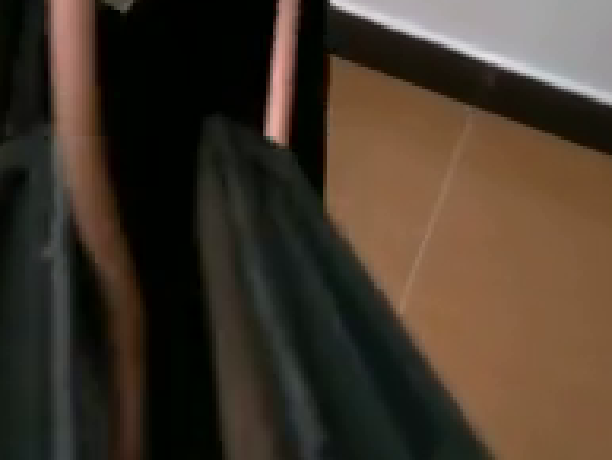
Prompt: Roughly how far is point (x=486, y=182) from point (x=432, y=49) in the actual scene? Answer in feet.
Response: Around 0.7 feet.

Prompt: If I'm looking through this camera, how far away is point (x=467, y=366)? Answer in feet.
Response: Around 4.4 feet.

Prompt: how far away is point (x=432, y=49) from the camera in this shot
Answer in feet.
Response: Around 5.0 feet.

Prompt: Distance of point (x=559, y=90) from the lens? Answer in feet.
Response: Around 5.0 feet.

